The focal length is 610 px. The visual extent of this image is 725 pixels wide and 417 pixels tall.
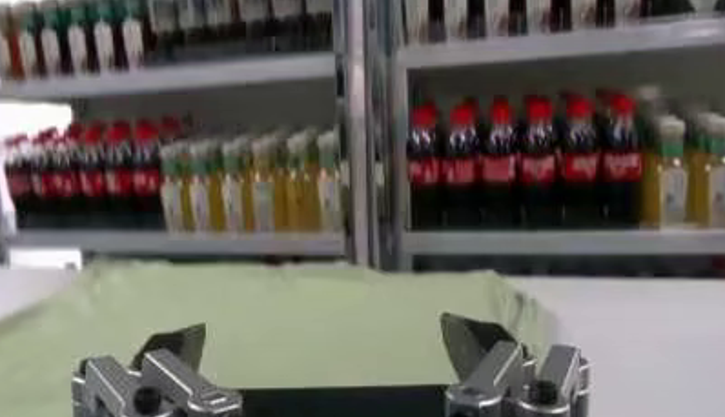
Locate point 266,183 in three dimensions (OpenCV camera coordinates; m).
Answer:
(-0.124, -0.033, 0.764)

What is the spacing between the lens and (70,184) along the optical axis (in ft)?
2.800

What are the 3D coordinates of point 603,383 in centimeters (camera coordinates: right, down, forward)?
(14.4, 10.5, 37.8)

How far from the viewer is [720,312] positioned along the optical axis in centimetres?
46.7

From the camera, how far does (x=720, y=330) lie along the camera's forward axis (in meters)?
0.442

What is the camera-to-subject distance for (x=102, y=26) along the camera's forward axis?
83.9 centimetres

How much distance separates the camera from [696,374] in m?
0.390

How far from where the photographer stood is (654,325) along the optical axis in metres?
0.446

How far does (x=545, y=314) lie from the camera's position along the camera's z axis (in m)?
0.457

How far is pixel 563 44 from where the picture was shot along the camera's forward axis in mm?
688

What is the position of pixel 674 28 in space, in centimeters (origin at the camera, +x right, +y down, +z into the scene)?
(33.0, -19.2, 66.8)

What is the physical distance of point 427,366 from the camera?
1.282 feet
